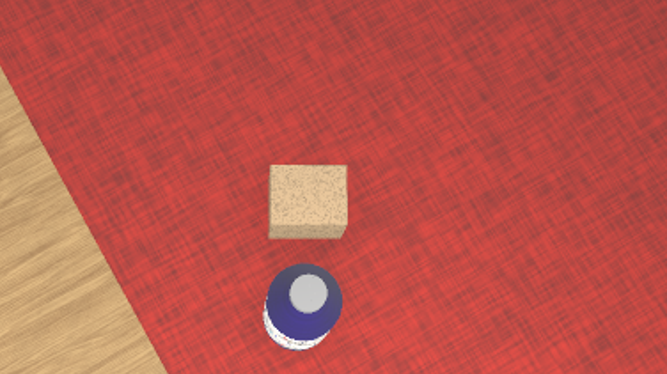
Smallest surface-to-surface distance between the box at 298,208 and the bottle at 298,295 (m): 0.044 m
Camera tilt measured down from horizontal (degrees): 77°
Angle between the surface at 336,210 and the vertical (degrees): 90°
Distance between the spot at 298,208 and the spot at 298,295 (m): 0.149 m
